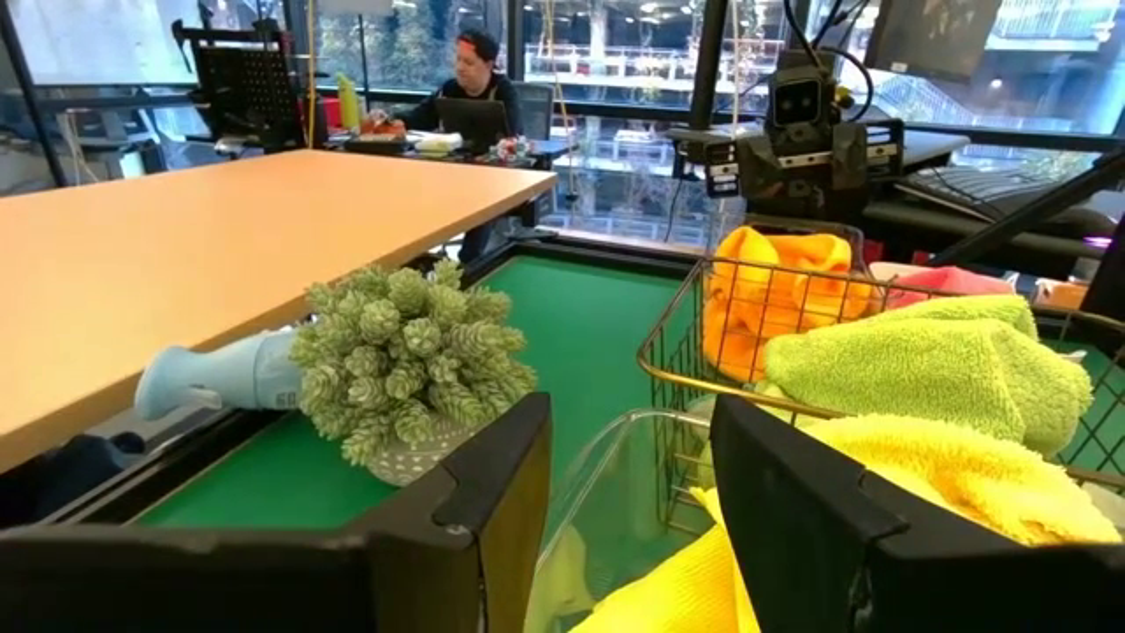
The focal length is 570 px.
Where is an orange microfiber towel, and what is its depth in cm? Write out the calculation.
Position in the image: (760, 296)
Edge pixels: (703, 332), (846, 242)
Span in the image = √((846 - 703)² + (332 - 242)²) = 169 px
Physical span ≈ 15.5 cm
Distance = focal length · physical span / span in the image = 570 · 15.5 / 169 = 52.3 cm
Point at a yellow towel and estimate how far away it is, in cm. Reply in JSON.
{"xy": [974, 473], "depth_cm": 23.3}
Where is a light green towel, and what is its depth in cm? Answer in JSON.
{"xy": [946, 361], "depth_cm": 27.7}
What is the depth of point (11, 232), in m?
0.770
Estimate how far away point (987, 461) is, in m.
0.232
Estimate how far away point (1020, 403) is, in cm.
27.5
